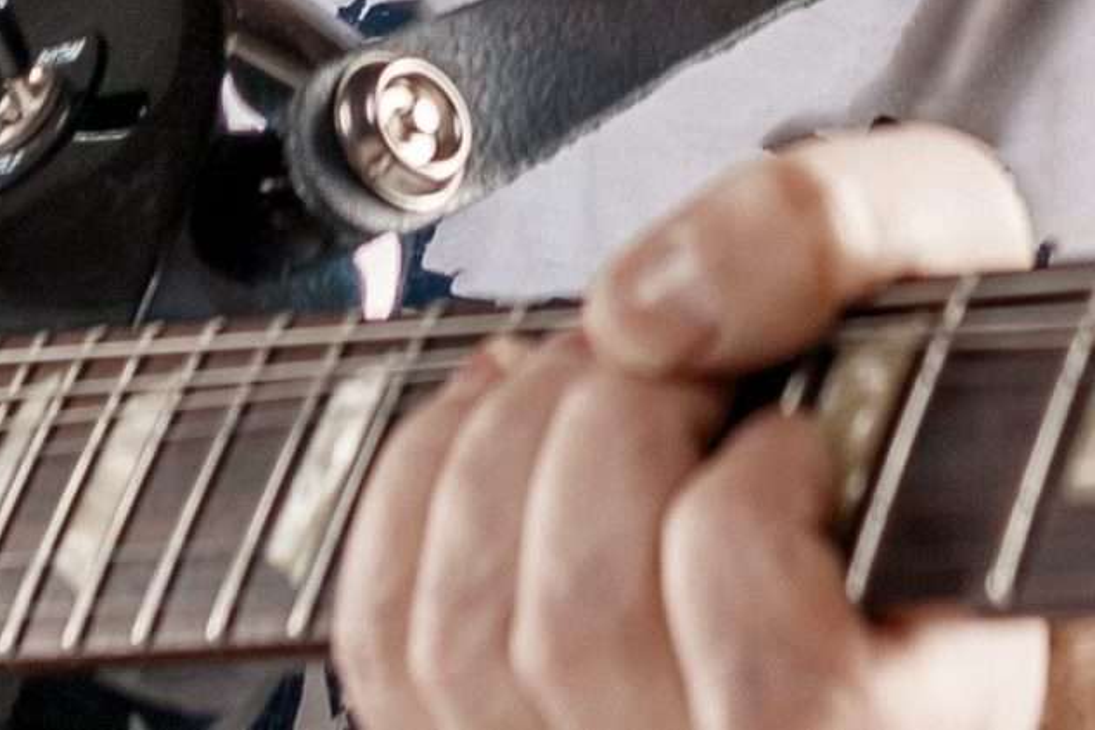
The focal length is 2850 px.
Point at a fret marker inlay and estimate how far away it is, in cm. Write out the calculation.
Pixel: (326, 473)
Edge pixels: (281, 569), (372, 364)
Apparent span = sqrt((372 - 281)**2 + (569 - 364)**2) = 224 px
Real span ~ 3.2 cm
Distance from the camera = focal length * real span / apparent span = 2850 * 3.2 / 224 = 40.7 cm
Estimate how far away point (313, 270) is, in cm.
49.2
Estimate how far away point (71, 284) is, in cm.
48.7
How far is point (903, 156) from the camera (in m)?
0.362
